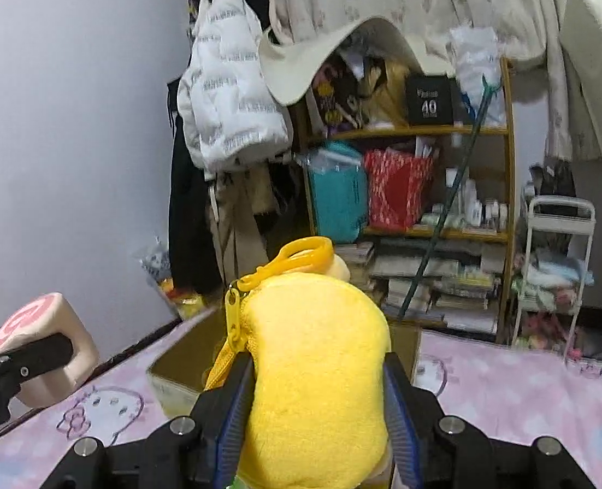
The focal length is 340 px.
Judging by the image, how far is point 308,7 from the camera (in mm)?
1147

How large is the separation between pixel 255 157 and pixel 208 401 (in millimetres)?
931

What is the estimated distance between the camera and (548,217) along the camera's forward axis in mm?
673

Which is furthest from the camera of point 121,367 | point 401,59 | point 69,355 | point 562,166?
point 401,59

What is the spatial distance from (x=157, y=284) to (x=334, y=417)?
1365 millimetres

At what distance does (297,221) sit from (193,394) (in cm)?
110.9

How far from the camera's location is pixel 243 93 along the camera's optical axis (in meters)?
0.873

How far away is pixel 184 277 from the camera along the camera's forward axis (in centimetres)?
118.6

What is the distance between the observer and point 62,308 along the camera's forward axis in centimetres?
16.1

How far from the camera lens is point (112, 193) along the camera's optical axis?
113.2cm

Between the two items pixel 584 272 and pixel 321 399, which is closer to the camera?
pixel 321 399

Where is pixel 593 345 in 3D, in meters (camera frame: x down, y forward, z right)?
(0.341, 0.849, 1.075)

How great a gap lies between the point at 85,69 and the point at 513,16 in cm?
153.2

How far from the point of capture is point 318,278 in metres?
0.123

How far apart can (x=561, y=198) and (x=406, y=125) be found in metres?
0.543

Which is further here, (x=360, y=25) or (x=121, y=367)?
(x=360, y=25)

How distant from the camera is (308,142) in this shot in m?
1.121

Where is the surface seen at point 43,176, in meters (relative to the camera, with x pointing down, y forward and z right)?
(-0.258, 0.907, -0.893)

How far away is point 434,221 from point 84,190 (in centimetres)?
123.0

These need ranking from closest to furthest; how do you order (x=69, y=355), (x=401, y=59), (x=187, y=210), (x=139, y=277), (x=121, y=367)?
(x=69, y=355) → (x=121, y=367) → (x=401, y=59) → (x=187, y=210) → (x=139, y=277)

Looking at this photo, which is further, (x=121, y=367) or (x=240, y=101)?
(x=240, y=101)

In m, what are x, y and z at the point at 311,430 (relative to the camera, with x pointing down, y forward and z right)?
(0.058, 0.094, 0.003)

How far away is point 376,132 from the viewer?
1005 mm
